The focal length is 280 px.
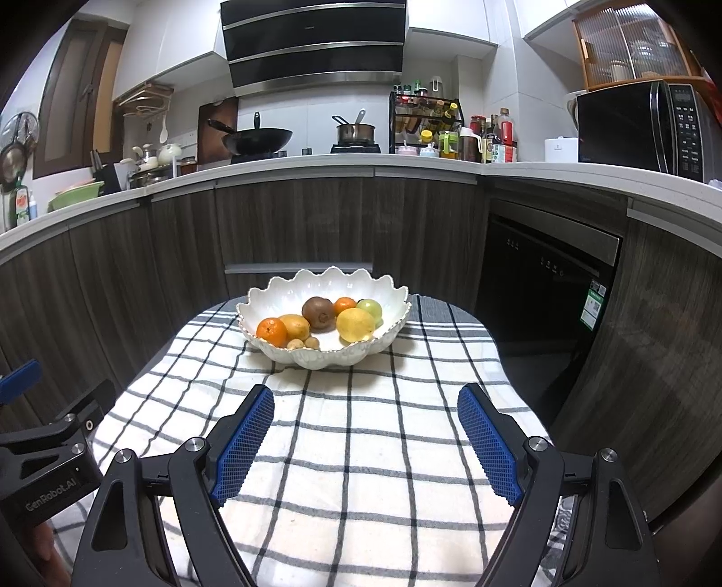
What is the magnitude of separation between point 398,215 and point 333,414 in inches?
29.58

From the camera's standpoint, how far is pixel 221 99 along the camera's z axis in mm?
1077

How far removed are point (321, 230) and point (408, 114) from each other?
71.3cm

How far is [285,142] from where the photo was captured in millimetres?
1056

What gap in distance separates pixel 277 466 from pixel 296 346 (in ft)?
0.62

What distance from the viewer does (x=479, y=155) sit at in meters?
1.01

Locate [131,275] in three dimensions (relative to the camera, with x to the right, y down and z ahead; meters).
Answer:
(-0.945, -0.147, 0.824)

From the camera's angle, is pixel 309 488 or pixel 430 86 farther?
pixel 430 86

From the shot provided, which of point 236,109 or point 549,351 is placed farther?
point 236,109

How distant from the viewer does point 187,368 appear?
36.9cm

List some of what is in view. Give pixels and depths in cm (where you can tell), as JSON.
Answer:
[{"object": "small tangerine", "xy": [345, 305]}, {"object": "green apple", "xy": [370, 307], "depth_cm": 46.0}, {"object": "kiwi", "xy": [318, 314], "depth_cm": 45.2}, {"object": "checked cloth", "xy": [362, 450], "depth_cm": 26.8}, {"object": "white scalloped bowl", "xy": [289, 295], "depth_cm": 53.4}, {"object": "yellow mango", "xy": [295, 326], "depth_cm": 42.4}]

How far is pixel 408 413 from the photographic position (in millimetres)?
316

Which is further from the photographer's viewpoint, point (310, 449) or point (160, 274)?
point (160, 274)

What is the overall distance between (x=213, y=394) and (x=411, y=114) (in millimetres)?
1297

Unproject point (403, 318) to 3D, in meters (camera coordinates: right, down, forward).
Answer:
(0.055, 0.010, 0.402)

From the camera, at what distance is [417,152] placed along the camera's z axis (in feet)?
3.42

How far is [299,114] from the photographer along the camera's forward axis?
3.834 feet

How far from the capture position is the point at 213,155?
1.23 m
